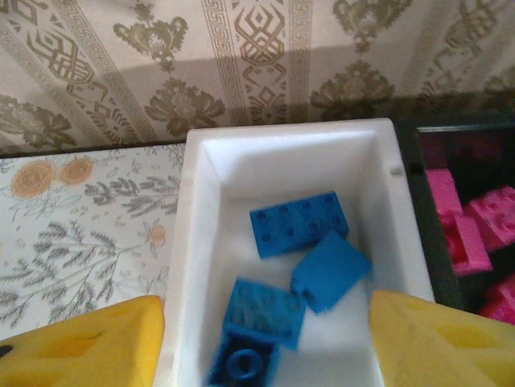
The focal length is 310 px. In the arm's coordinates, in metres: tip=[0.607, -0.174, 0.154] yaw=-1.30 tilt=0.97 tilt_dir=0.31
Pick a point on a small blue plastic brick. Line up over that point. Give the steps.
Small blue plastic brick: pixel (292, 226)
Spot straight below the gripper: (277, 339)
Error right in the image ≈ 0.012 m
Error up in the image ≈ 0.068 m
Image right, in the arm's axes = (cos(yaw), sin(yaw)) = (cos(-1.30), sin(-1.30)) = (0.267, -0.964)
Image up, in the arm's axes = (-sin(yaw), cos(yaw)) = (0.964, 0.267)
Move = error right × image right + error up × image up = 0.012 × (0.267, -0.964) + 0.068 × (0.964, 0.267) = (0.069, 0.007) m
Target = tip + move = (0.607, -0.174) + (0.069, 0.007) = (0.676, -0.167) m
Distance to move = √(0.069² + 0.007²) = 0.069 m
Lined up before moving (within 0.02 m)? 0.069 ≥ 0.02, so no
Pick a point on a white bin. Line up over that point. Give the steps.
White bin: pixel (238, 169)
Spot straight below the gripper: (277, 339)
Error right in the image ≈ -0.022 m
Error up in the image ≈ 0.101 m
Image right, in the arm's axes = (cos(yaw), sin(yaw)) = (cos(-1.30), sin(-1.30)) = (0.267, -0.964)
Image up, in the arm's axes = (-sin(yaw), cos(yaw)) = (0.964, 0.267)
Move = error right × image right + error up × image up = -0.022 × (0.267, -0.964) + 0.101 × (0.964, 0.267) = (0.091, 0.048) m
Target = tip + move = (0.607, -0.174) + (0.091, 0.048) = (0.698, -0.126) m
Distance to move = √(0.091² + 0.048²) = 0.103 m
Lined up before moving (within 0.02 m)? 0.103 ≥ 0.02, so no
